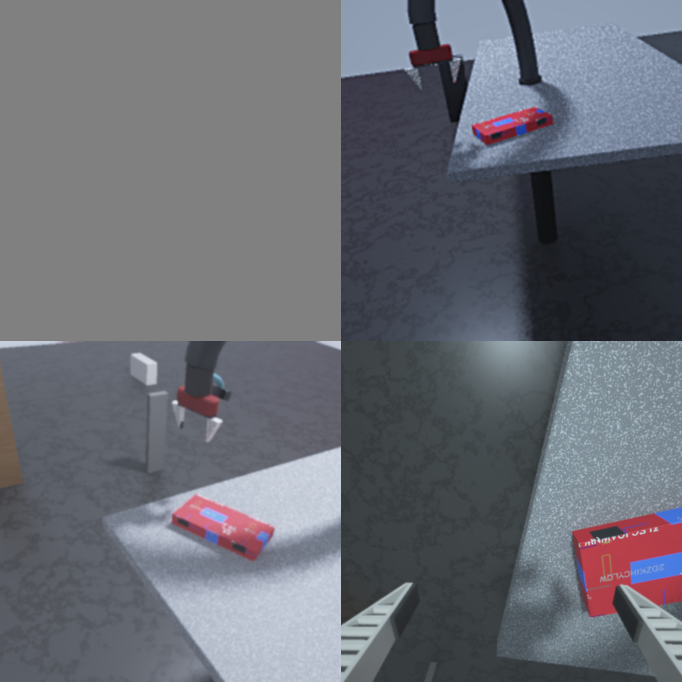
distance camera the box at <661, 555>
[millimetres]
225 mm

Please report the distance between the lens and the spot at pixel <401, 475>. [millimetres]
961 mm

From the camera, how far is the spot at pixel <466, 515> (millimetres)?
1032 mm

Tell me the distance from the camera to the spot at pixel <440, 603>. [millimetres]
1233 mm

Depth of the spot at pixel <363, 591> from the viewer (millimetres)?
1200 mm

is the camera less than 380 mm away from the spot at pixel <572, 471>
Answer yes or no.
Yes

